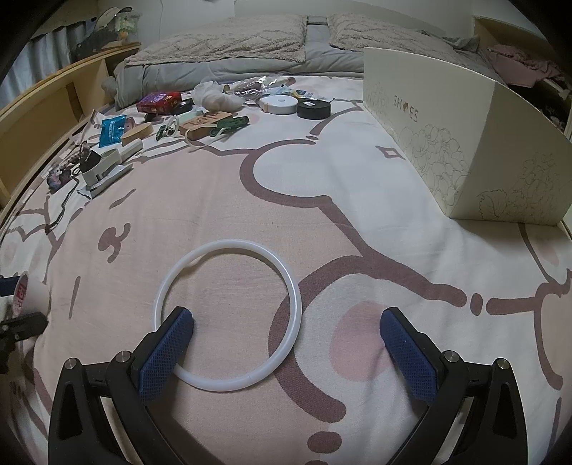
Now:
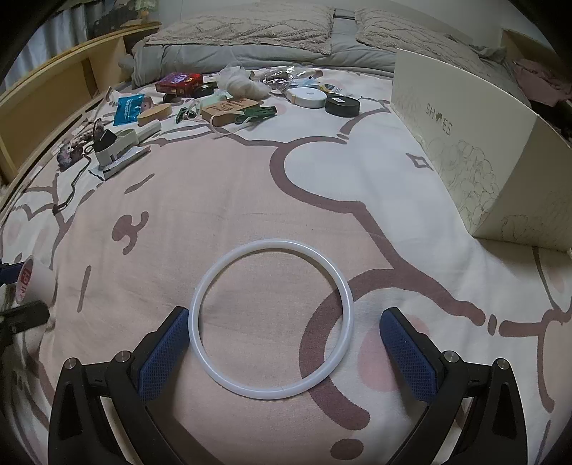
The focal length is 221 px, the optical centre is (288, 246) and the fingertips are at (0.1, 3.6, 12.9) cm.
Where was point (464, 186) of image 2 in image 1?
[435, 169]
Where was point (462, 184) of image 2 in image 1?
[433, 167]
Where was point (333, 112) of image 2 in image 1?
[304, 116]
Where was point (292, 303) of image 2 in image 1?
[259, 296]
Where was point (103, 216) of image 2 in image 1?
[90, 231]
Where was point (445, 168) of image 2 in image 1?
[416, 155]
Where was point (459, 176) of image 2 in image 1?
[429, 160]
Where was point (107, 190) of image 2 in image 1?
[94, 207]
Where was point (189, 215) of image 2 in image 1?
[166, 222]
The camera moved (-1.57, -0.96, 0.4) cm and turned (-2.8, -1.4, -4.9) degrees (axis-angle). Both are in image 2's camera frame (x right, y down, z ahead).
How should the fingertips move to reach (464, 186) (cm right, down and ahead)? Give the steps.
Match in image 1: (435, 169)
Lens distortion: too large to triangulate
Depth ≈ 13.9 cm
Right of the camera ≈ 15.1 cm
Down from the camera ≈ -5.1 cm
Offset = (right, down, depth) − fingertips = (15.1, -5.1, 13.9) − (0.1, 3.6, 12.9) = (15.0, -8.7, 1.0) cm
Would closing now pinch that exact spot? no
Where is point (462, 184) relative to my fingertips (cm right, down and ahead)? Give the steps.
Match in image 1: (433, 167)
Lens distortion: too large to triangulate
Depth ≈ 14.2 cm
Right of the camera ≈ 15.2 cm
Down from the camera ≈ -5.4 cm
Offset = (right, down, depth) − fingertips = (15.2, -5.4, 14.2) − (0.1, 3.6, 12.9) = (15.1, -9.0, 1.3) cm
Would closing now pinch that exact spot? no
